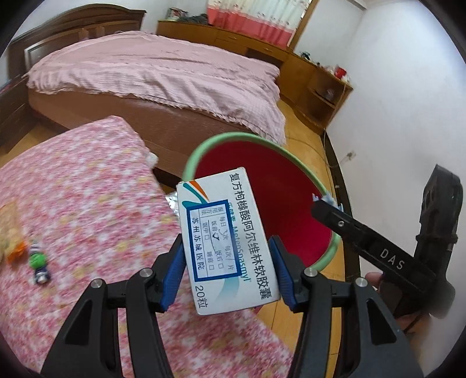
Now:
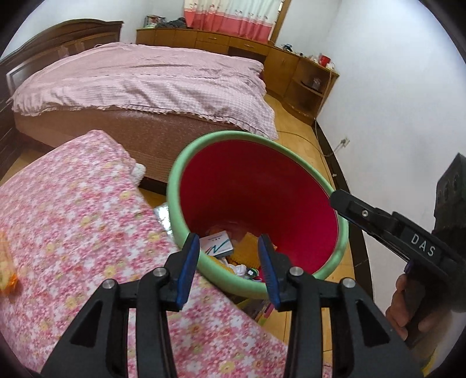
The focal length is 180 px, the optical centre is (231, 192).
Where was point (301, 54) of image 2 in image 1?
[318, 63]
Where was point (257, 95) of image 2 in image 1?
[270, 100]
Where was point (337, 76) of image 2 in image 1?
[351, 89]
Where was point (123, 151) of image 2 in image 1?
[139, 140]
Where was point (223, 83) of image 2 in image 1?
[240, 84]
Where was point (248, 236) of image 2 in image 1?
hidden
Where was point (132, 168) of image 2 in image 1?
[145, 156]
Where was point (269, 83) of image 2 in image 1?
[283, 88]
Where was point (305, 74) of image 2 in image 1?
[320, 83]
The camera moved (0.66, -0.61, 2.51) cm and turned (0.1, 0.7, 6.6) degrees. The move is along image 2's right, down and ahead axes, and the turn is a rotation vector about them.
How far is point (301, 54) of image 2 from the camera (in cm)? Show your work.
Same point in image 1: (318, 63)
Lens distortion: too large to triangulate
Depth by eye ≈ 212.7 cm
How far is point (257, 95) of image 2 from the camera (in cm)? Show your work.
Same point in image 1: (270, 100)
Lens distortion: too large to triangulate
Depth by eye ≈ 61.9 cm
